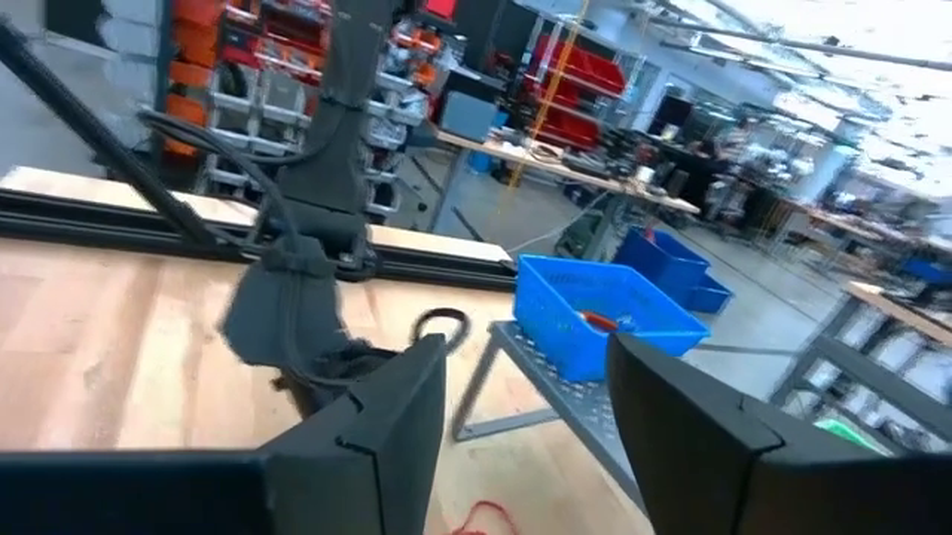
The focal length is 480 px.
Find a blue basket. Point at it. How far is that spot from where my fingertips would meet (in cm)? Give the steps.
Where the fingertips would meet: at (525, 351), depth ≈ 10.9 cm
Blue basket: at (646, 309), depth ≈ 48.0 cm
Ahead = object depth - fingertip depth = 48.0 - 10.9 = 37.1 cm
Right of the fingertips ≈ 15.7 cm
Down from the fingertips ≈ 2.2 cm
Straight-line distance = √(ahead² + right² + down²) = √(37.1² + 15.7² + 2.2²) = 40.3 cm
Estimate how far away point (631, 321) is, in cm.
48.9
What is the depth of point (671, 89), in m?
5.010
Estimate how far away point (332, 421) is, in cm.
6.6
